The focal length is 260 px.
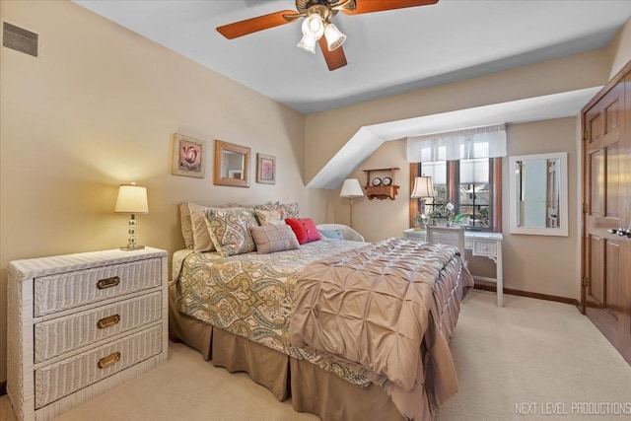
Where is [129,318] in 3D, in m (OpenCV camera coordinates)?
(-1.28, 0.75, 1.81)

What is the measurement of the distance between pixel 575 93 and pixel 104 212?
4309mm

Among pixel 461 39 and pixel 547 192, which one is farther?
pixel 547 192

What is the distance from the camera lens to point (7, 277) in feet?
5.45

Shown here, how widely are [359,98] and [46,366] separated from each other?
3.74 meters

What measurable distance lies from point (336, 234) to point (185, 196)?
201cm

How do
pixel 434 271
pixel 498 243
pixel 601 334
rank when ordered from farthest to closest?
pixel 498 243 > pixel 601 334 > pixel 434 271

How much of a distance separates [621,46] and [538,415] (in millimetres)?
2779

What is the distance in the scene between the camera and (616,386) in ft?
5.69

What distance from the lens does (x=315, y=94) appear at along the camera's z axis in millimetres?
3387

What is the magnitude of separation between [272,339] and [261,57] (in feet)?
8.14

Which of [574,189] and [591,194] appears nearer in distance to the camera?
[591,194]

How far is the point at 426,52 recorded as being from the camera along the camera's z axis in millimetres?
2408

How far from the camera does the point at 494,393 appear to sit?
1684mm

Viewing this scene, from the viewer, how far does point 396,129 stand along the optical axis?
3.77m

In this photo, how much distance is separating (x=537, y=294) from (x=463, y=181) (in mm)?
1704

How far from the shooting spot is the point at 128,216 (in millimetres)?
2238

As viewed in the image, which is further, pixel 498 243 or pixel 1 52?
pixel 498 243

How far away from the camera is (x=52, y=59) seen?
1.83 meters

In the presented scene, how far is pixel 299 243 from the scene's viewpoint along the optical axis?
2.80 metres

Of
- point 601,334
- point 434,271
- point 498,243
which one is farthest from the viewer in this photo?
point 498,243

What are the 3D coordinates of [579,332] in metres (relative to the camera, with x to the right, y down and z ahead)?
(2.46, 1.14, 2.46)

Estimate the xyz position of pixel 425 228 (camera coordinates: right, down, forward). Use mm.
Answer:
(1567, 253, 3754)
